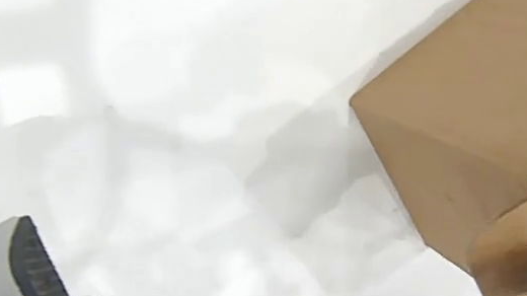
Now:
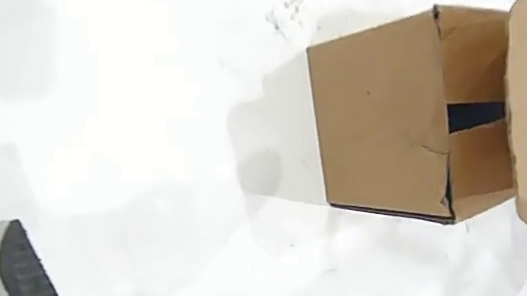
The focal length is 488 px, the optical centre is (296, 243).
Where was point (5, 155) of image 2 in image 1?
[50, 29]
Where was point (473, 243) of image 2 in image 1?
out of view
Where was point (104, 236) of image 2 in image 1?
[167, 159]
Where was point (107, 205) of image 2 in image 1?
[178, 119]
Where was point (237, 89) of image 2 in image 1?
out of view
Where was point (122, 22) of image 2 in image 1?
out of view
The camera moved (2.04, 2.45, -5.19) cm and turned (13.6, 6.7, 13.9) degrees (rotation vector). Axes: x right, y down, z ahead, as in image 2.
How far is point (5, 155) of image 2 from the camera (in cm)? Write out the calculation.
In image 1: (50, 29)
Lens distortion: too large to triangulate
Depth ≈ 17.3 cm
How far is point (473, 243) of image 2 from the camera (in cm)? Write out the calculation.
In image 1: out of view, so can't triangulate
Depth ≈ 34.4 cm
